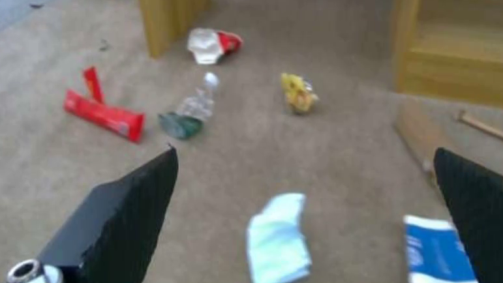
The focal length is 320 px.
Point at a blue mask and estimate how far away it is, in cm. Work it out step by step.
Position in the image: (278, 242)
Edge pixels: (246, 246), (305, 240)
Apparent size = √((305 − 246)² + (246 − 240)²) = 59 px
True size ≈ 9.2 cm
Depth = focal length × true size ÷ apparent size = 320 × 9.2 ÷ 59 = 49.9 cm
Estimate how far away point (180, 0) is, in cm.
98.9
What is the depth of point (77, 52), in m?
0.928
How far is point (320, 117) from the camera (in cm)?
73.0
